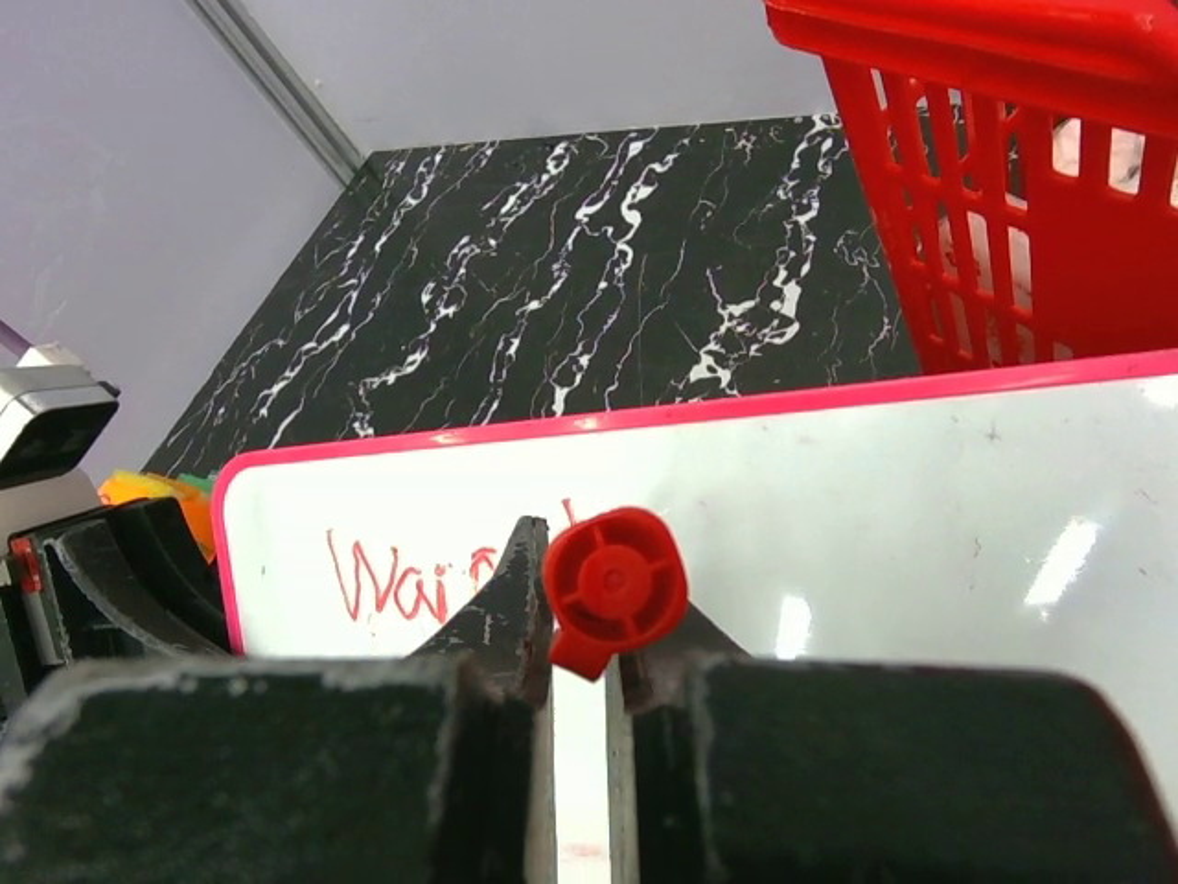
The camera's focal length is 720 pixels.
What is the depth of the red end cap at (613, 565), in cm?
7.7
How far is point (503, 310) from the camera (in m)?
0.56
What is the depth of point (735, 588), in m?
0.21
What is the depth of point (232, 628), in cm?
28.6
